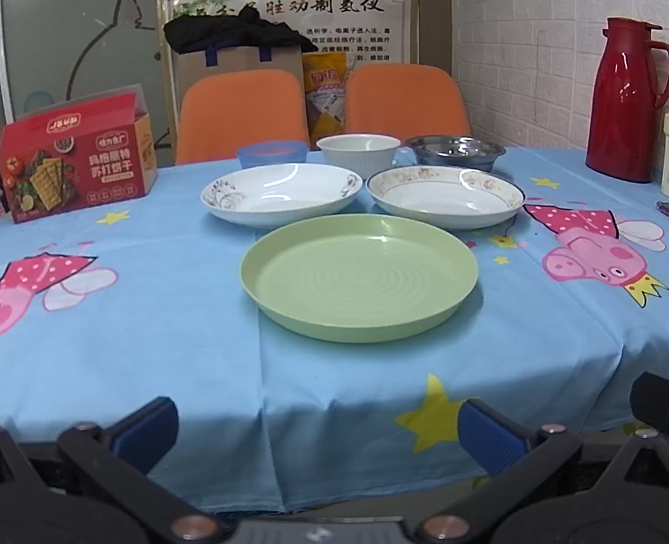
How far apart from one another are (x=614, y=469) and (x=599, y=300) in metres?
0.28

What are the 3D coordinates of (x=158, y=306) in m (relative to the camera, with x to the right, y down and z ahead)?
(-0.139, 0.026, 0.320)

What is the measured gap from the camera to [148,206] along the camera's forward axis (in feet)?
1.77

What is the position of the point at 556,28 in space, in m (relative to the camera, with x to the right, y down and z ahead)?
(0.572, -0.635, 0.873)

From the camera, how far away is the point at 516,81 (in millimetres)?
1127

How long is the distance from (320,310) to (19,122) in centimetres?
58.2

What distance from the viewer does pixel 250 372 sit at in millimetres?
251

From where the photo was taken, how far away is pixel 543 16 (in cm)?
90.6

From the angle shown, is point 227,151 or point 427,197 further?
point 227,151

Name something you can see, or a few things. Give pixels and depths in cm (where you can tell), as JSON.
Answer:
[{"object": "frosted glass panel", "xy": [79, 28]}, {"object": "table", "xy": [137, 317], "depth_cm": 30.5}]

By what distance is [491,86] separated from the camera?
1.28 meters

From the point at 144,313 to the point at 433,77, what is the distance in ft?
3.84

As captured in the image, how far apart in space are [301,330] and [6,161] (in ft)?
1.84

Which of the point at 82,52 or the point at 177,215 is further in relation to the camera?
the point at 82,52

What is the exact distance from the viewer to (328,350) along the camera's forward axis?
0.27m

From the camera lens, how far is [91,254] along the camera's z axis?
0.41 meters

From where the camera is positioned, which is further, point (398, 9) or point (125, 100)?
point (398, 9)

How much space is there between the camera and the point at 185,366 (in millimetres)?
255
